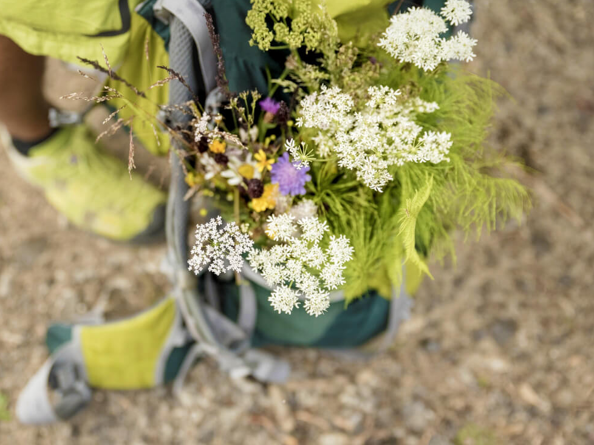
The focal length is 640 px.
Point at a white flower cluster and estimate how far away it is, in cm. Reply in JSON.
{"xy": [373, 132], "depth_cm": 48.1}
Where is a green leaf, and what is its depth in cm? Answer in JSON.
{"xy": [410, 225], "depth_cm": 46.8}
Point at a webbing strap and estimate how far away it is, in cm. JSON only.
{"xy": [396, 312], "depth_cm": 72.9}
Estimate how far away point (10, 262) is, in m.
0.949
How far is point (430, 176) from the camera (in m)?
0.505
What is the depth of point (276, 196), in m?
0.545
